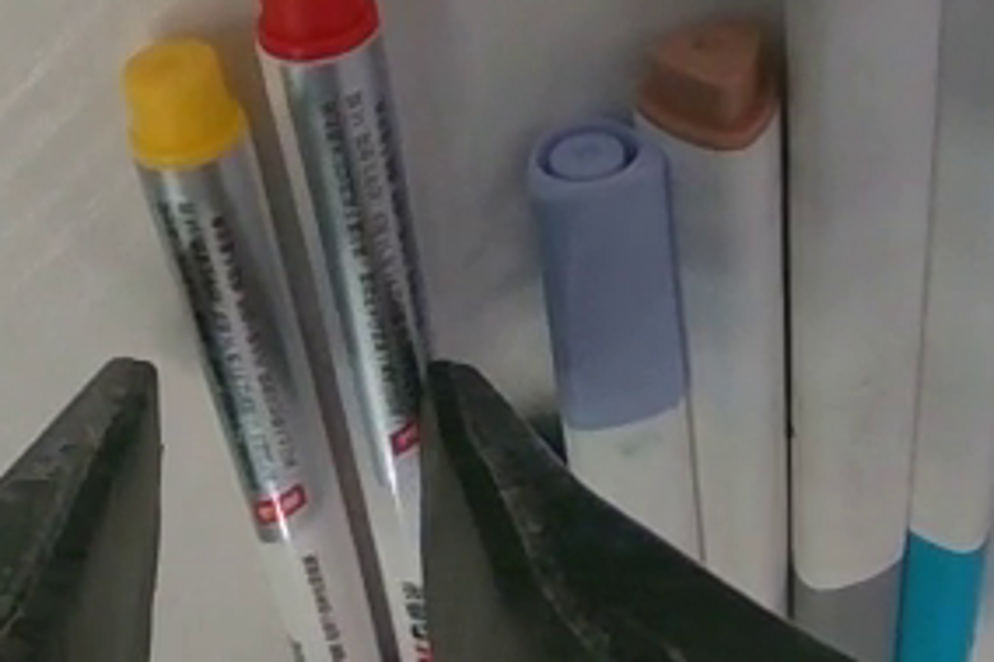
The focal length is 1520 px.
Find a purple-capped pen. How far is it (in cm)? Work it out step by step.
Location: (603, 264)
Opposite edges: (550, 348), (683, 334)
Span in pixels = √((683 − 550)² + (348 − 334)²) = 134 px
Actual span ≈ 1.3 cm
Depth = focal length × actual span ÷ span in pixels = 1520 × 1.3 ÷ 134 = 14.7 cm
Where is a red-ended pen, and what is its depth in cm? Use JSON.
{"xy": [341, 162], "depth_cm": 13.2}
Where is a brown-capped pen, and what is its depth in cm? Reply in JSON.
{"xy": [715, 215], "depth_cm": 13.9}
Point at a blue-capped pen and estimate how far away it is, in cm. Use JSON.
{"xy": [866, 145], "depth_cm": 13.5}
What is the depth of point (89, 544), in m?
0.098
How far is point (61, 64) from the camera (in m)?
0.137
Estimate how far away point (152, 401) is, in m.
0.135
